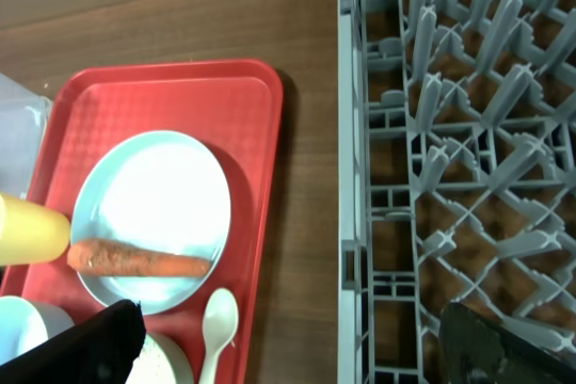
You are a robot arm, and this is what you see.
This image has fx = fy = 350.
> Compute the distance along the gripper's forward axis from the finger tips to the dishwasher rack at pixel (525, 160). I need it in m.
0.127 metres
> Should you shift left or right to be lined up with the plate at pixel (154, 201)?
Left
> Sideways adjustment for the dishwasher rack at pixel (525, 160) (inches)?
Right by 5.6 inches
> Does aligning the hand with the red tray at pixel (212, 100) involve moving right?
No
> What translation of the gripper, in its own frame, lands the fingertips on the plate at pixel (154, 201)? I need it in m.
Left by 0.144 metres, down by 0.090 metres, forward by 0.256 metres
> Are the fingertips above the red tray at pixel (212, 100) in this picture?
No
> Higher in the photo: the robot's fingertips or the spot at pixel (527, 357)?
The robot's fingertips
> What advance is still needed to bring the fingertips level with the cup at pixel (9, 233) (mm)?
197 millimetres
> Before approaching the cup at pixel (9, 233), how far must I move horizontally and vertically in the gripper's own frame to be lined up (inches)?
Left by 10.2 inches, down by 3.7 inches
